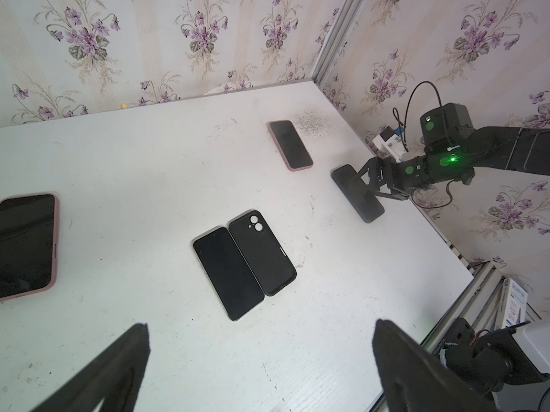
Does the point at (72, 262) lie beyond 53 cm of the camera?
No.

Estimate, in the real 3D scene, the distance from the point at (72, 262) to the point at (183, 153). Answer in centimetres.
27.0

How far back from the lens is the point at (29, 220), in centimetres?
34.1

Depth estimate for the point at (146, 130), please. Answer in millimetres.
497

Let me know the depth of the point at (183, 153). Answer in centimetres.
49.9

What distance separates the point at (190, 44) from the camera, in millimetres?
528

